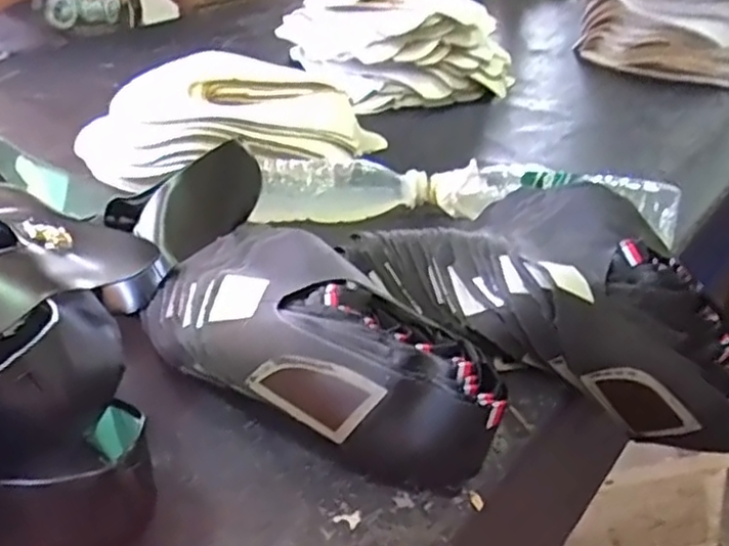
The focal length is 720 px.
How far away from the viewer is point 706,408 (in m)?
0.485

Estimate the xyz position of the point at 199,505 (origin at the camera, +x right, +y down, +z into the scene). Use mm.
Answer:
(-94, 133, 407)

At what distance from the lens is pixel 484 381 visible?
40.6 centimetres

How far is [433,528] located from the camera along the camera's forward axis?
0.396 metres

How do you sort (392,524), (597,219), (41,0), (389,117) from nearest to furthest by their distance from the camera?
(392,524)
(597,219)
(389,117)
(41,0)

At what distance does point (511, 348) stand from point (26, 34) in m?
1.194

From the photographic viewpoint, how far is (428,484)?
1.370 ft

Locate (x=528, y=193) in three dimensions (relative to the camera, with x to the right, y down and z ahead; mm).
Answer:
(141, -68, 614)

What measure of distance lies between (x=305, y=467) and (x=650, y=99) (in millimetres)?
834

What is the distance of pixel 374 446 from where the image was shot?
418 mm

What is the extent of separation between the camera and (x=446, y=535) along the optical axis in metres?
0.394

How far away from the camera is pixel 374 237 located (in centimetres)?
57.6

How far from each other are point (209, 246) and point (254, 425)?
0.574ft

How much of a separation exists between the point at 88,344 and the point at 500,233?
328mm

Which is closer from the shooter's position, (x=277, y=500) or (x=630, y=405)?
(x=277, y=500)

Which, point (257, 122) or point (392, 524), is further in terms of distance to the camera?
point (257, 122)

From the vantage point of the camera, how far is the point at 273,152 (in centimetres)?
71.3

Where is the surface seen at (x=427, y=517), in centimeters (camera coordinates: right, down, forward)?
(3.5, 13.8, 40.2)

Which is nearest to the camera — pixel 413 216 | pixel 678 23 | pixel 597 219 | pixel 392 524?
pixel 392 524

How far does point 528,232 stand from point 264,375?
24.5 cm

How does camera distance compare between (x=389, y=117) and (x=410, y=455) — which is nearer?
(x=410, y=455)

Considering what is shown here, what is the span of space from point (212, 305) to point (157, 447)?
3.87 inches

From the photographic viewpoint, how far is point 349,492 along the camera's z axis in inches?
16.47
